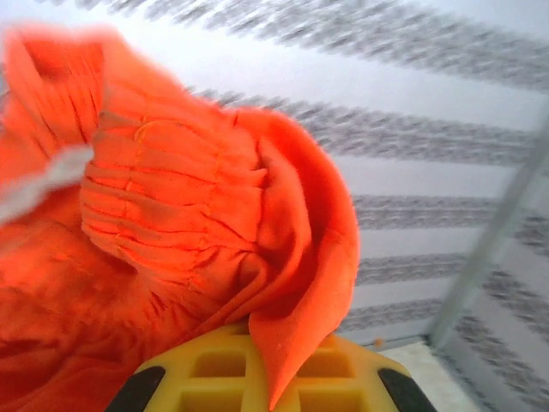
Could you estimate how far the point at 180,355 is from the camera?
6.8 centimetres

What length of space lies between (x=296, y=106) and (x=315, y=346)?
0.399 metres

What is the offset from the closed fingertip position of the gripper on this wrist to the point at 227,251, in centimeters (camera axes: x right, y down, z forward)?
(-1.2, -2.2, 0.2)

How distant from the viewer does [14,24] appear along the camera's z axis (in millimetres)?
305

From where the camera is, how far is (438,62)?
0.465 m

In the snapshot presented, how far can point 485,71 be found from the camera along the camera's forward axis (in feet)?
1.633

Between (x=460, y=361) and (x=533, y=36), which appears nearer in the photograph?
(x=533, y=36)

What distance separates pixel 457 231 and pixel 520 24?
36.8cm

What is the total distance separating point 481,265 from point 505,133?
0.295 m

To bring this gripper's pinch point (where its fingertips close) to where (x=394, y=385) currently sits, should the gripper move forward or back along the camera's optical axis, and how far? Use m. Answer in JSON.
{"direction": "back", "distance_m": 0.035}

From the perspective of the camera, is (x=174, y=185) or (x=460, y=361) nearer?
(x=174, y=185)

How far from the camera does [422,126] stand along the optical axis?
1.686 ft

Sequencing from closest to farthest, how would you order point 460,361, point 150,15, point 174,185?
point 174,185
point 150,15
point 460,361

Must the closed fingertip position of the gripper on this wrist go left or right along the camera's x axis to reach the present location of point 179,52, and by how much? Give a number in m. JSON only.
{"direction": "left", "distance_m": 0.096}

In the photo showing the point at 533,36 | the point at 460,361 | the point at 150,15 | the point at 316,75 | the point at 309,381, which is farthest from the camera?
the point at 460,361

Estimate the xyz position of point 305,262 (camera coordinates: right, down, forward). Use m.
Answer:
(0.009, 0.013, 0.086)

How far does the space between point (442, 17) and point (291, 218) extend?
480 mm

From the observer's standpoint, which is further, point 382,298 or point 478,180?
point 382,298

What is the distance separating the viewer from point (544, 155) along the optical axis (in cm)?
60.6

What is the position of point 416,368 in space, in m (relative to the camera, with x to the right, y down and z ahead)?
(0.320, 0.345, 0.723)

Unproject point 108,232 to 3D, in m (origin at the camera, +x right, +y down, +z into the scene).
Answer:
(-0.047, 0.007, 0.098)

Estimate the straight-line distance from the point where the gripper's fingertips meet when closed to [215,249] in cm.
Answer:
2.8

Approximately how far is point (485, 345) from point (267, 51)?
0.747m

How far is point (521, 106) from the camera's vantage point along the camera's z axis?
1.822 feet

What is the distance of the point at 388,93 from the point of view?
1.530 ft

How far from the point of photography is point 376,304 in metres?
0.717

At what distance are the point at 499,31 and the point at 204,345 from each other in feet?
1.947
